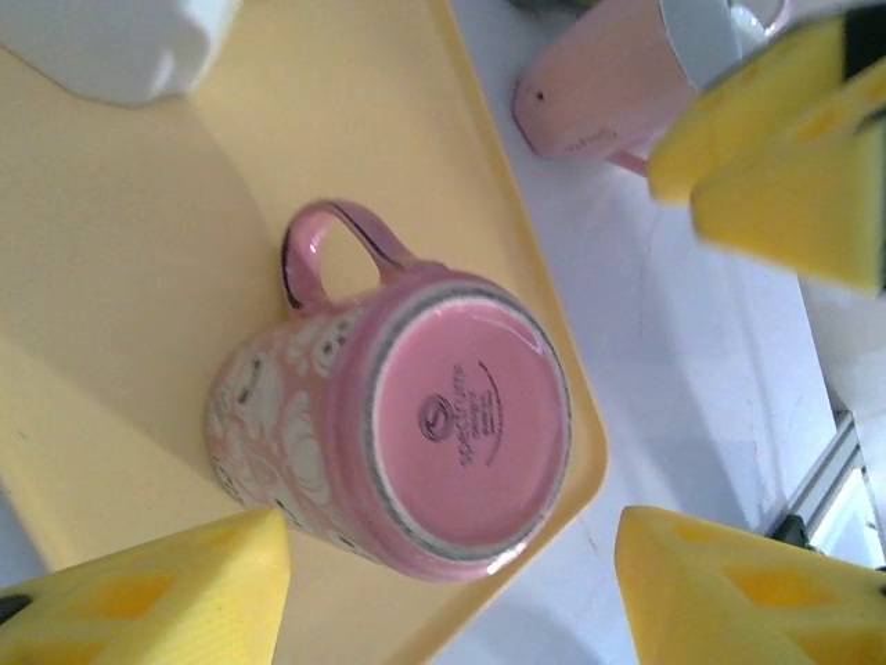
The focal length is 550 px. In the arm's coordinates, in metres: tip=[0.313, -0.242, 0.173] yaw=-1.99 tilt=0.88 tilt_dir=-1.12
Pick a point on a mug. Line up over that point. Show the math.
Mug: pixel (398, 416)
Where the gripper would land: (326, 505)
Error right in the image ≈ 0.013 m
Error up in the image ≈ 0.021 m
Image right, in the arm's axes = (cos(yaw), sin(yaw)) = (cos(-1.99), sin(-1.99)) = (-0.407, -0.913)
Image up, in the arm's axes = (-sin(yaw), cos(yaw)) = (0.913, -0.407)
Move = error right * image right + error up * image up = 0.013 * (-0.407, -0.913) + 0.021 * (0.913, -0.407) = (0.014, -0.020) m
New position = tip + move = (0.313, -0.242) + (0.014, -0.020) = (0.327, -0.262) m
Distance to move = sqrt(0.014^2 + (-0.020)^2) = 0.024 m
Lined up before the move (within 0.02 m)? 0.024 >= 0.02, so no
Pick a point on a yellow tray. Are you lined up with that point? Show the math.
Yellow tray: pixel (143, 215)
Where the gripper would land: (326, 505)
Error right in the image ≈ -0.033 m
Error up in the image ≈ 0.100 m
Image right, in the arm's axes = (cos(yaw), sin(yaw)) = (cos(-1.99), sin(-1.99)) = (-0.407, -0.913)
Image up, in the arm's axes = (-sin(yaw), cos(yaw)) = (0.913, -0.407)
Move = error right * image right + error up * image up = -0.033 * (-0.407, -0.913) + 0.100 * (0.913, -0.407) = (0.105, -0.011) m
New position = tip + move = (0.313, -0.242) + (0.105, -0.011) = (0.418, -0.253) m
Distance to move = sqrt(0.105^2 + (-0.011)^2) = 0.106 m
Lined up (within 0.02 m)? 0.106 >= 0.02, so no
